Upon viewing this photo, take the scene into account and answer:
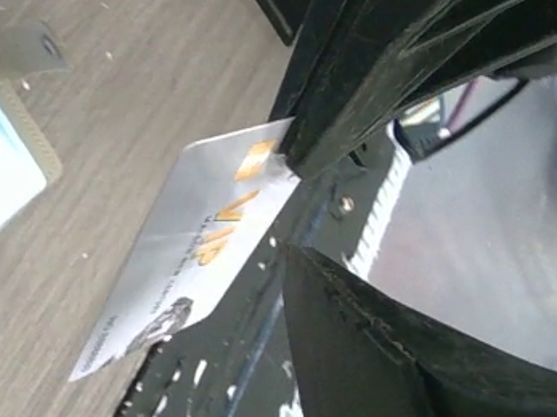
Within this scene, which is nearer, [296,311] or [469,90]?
[296,311]

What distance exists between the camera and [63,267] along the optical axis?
28.8 cm

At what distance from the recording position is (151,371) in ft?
1.073

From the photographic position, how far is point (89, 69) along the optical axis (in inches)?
11.93

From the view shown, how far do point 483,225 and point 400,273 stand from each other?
153mm

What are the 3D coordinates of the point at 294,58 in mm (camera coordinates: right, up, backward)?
(3, 31, -145)

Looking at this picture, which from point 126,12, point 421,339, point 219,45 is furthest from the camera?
point 219,45

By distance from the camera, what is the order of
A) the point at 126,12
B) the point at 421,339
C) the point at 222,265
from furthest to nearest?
the point at 126,12
the point at 222,265
the point at 421,339

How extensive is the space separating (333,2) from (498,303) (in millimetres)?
565

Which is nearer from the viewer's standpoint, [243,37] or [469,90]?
[243,37]

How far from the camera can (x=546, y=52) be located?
40.8cm

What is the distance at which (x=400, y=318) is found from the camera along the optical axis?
0.104m

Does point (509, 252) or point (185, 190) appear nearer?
point (185, 190)

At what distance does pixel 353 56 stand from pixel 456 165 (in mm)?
484

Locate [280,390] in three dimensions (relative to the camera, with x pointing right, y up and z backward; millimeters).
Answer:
(-1, -101, -400)

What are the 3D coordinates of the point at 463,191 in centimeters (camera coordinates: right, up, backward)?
(14.8, 1.5, -61.0)

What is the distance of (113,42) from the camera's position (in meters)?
0.315

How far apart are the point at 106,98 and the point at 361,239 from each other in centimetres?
22.3

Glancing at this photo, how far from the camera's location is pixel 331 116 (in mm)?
145

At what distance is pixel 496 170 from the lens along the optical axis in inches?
26.39

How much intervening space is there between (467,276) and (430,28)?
1.620ft

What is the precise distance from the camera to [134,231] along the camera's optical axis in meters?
0.322

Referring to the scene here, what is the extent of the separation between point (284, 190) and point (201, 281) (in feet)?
0.112
